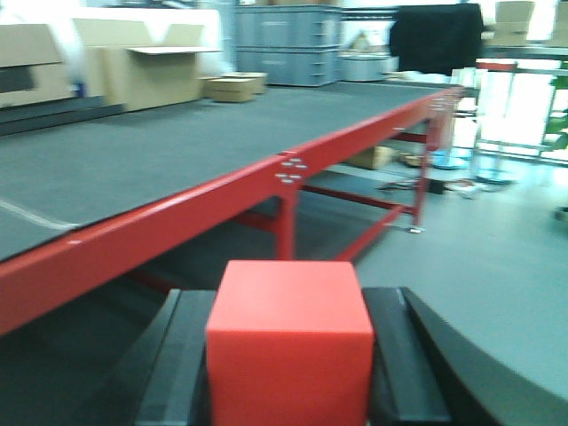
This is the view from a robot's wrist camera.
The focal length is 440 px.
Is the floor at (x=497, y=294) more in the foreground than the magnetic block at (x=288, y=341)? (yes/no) No.
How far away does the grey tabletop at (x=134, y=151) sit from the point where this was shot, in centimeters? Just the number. 104.8
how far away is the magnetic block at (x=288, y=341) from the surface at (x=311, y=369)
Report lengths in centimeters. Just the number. 0.5
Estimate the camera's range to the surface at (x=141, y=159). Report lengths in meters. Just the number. 1.036
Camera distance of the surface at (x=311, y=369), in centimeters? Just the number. 6.4
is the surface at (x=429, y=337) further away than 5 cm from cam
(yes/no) Yes.
